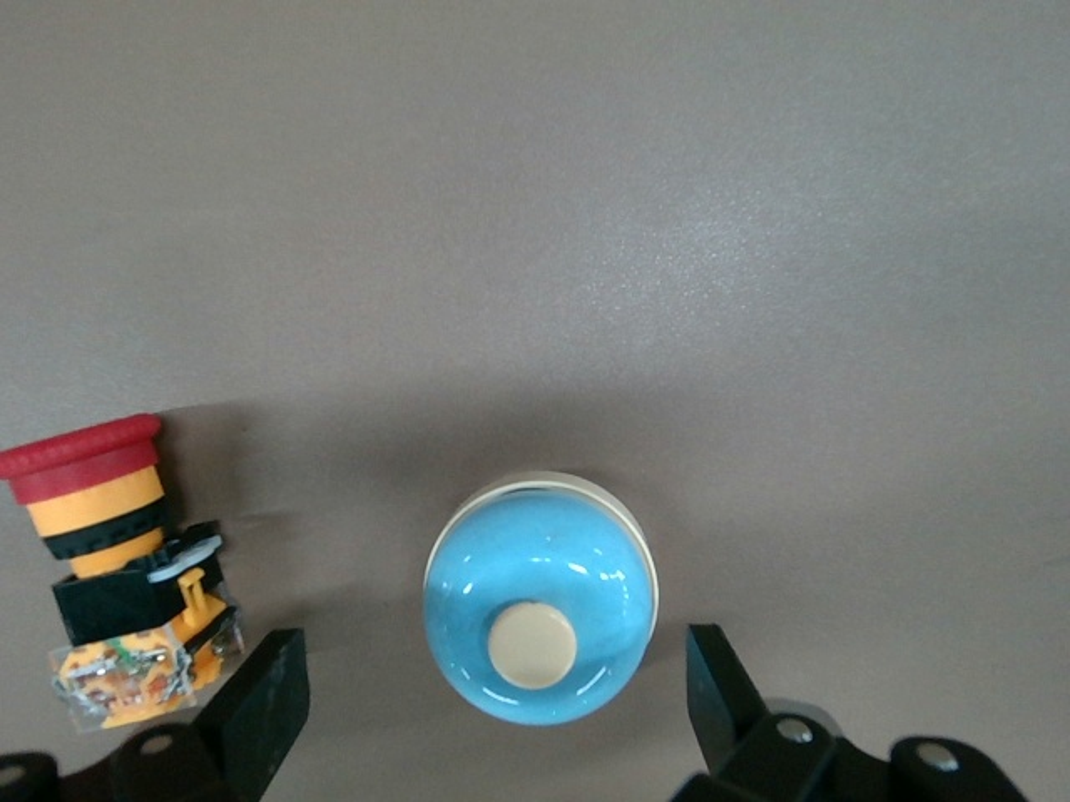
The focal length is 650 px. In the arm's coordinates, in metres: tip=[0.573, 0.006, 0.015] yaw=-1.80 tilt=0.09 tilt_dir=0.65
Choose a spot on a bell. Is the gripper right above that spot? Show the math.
Bell: pixel (539, 622)
Spot straight below the gripper: (495, 639)
Error right in the picture ~ 0.012 m
Error up in the picture ~ 0.012 m
Picture right, in the arm's axes = (cos(yaw), sin(yaw)) = (cos(-1.80), sin(-1.80)) = (-0.227, -0.974)
Picture up, in the arm's axes = (-sin(yaw), cos(yaw)) = (0.974, -0.227)
Move = error right * picture right + error up * picture up = 0.012 * (-0.227, -0.974) + 0.012 * (0.974, -0.227) = (0.009, -0.014) m
Target = tip + move = (0.573, 0.006) + (0.009, -0.014) = (0.582, -0.008) m
Length of the move = sqrt(0.009**2 + (-0.014)**2) = 0.017 m
Lined up (within 0.02 m)? 0.017 < 0.02, so yes
